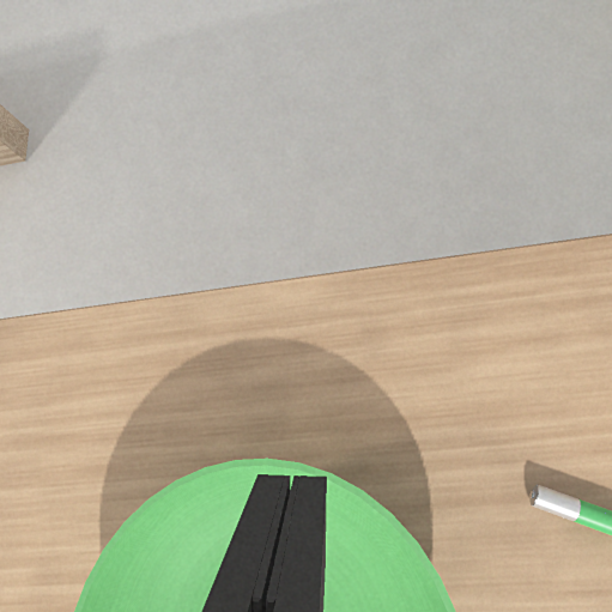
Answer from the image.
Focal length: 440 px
To touch the bowl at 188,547, the robot must shift its gripper 63 millimeters left, 76 millimeters down and 103 millimeters forward.
In the left-right direction, the battery is displaced from the claw by 123 millimeters right.
Measured in the wrist cam image, pixel 335,304's vertical distance from the end effector's aim line is 42 millimeters up.
